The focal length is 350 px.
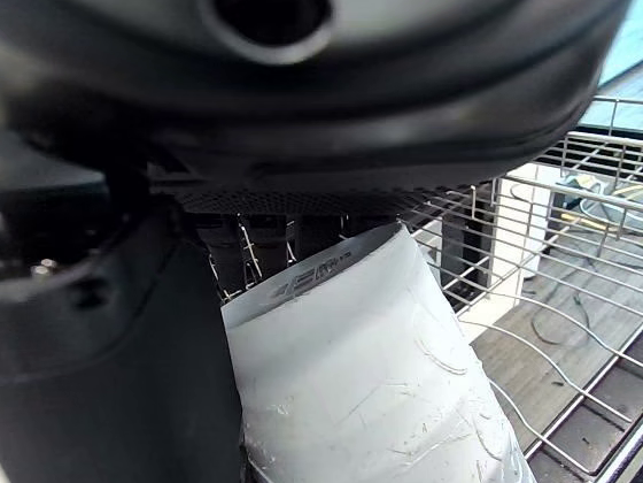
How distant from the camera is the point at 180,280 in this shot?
0.190 feet

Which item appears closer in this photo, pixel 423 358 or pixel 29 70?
pixel 29 70

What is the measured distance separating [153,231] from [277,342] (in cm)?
3.4

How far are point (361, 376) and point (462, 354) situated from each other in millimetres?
28

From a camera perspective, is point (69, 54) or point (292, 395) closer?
point (69, 54)

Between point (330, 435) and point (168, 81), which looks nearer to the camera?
point (168, 81)

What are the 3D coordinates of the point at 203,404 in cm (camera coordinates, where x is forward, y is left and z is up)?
(6.1, 2.2, -3.0)

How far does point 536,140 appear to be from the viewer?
6.6 cm

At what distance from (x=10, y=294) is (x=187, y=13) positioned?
41 mm

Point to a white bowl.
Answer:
(382,398)

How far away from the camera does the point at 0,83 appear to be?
0.045m

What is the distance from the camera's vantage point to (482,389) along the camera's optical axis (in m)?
0.083

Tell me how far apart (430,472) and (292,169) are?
6.8cm

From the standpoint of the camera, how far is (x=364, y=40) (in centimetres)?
4.8

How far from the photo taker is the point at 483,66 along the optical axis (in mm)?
54

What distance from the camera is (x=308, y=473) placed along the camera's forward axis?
70mm

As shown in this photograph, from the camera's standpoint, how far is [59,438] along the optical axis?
45 millimetres

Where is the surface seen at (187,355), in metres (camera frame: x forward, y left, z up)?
(0.058, 0.023, -0.020)
